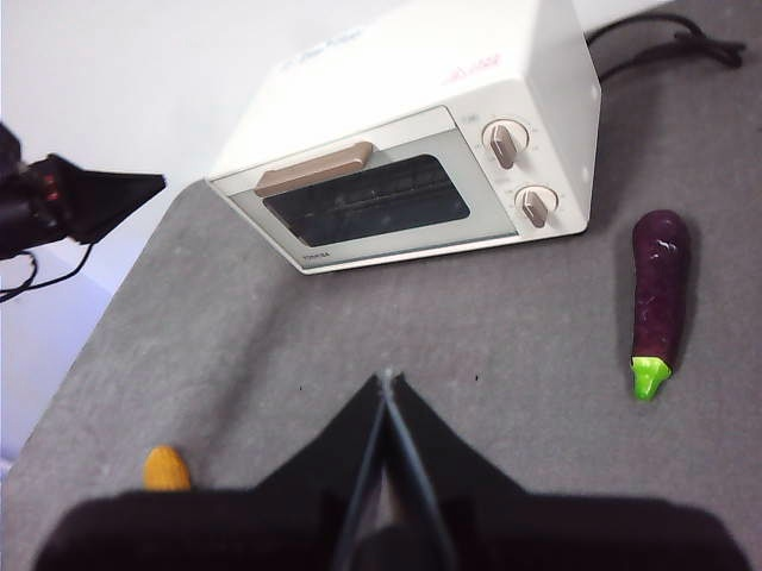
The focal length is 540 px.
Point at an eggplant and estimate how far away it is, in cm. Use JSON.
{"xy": [660, 232], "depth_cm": 43.5}
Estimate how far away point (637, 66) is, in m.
0.63
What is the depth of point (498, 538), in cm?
5.3
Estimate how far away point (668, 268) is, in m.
0.42
